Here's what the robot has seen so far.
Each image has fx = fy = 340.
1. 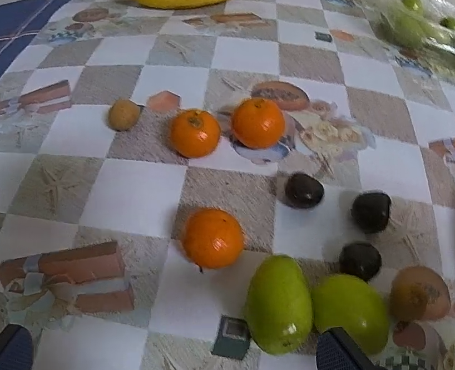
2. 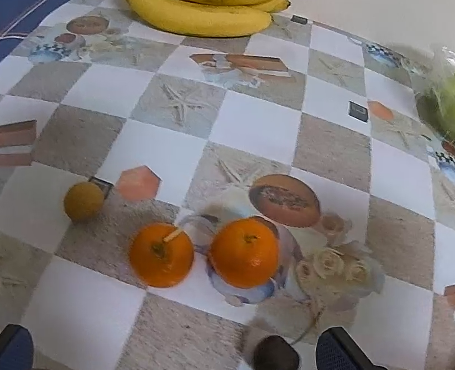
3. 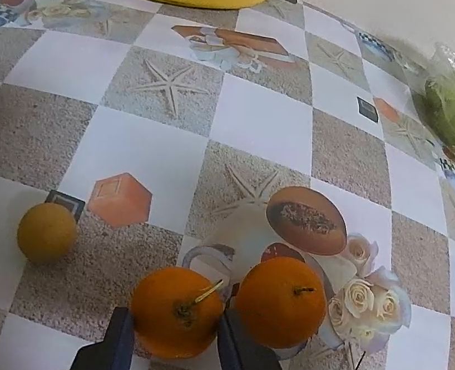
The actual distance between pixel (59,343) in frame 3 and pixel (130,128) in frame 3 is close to 0.12m.
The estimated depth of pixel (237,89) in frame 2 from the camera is 0.30m.
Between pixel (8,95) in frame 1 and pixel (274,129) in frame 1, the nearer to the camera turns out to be pixel (274,129) in frame 1.
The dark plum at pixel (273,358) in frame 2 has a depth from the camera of 0.16m.
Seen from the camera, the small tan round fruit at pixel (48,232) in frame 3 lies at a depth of 0.12m.
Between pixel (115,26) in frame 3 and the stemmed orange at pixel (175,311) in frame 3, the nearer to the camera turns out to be the stemmed orange at pixel (175,311) in frame 3.
